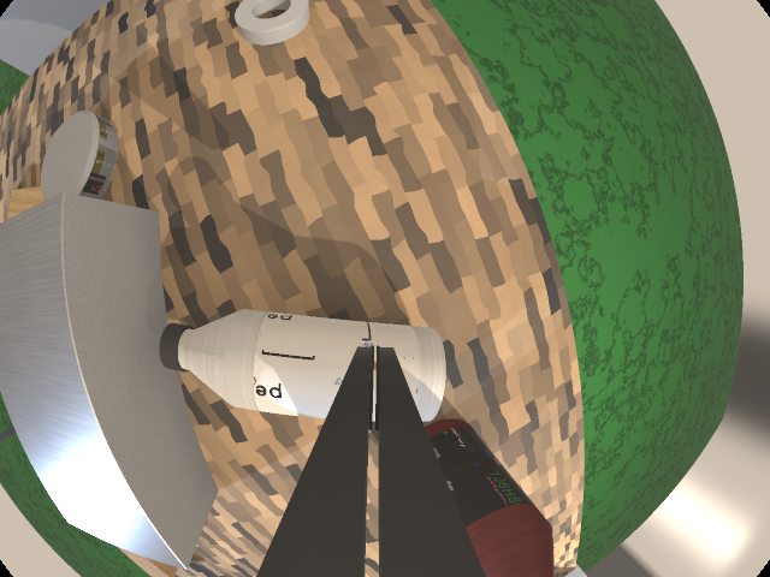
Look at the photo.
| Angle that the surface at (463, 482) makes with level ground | 90 deg |
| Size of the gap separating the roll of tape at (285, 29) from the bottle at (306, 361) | 203 mm |
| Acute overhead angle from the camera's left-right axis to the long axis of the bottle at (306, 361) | 7 deg |
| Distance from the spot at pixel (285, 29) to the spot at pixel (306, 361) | 235 mm |
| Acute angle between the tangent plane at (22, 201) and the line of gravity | 90 deg |
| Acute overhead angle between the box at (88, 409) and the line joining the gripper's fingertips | 86 deg |
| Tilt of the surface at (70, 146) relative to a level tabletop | 0 deg |
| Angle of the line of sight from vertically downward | 11 deg |
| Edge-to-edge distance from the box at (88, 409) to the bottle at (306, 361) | 17 mm |
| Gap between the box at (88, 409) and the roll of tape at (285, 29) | 152 mm |
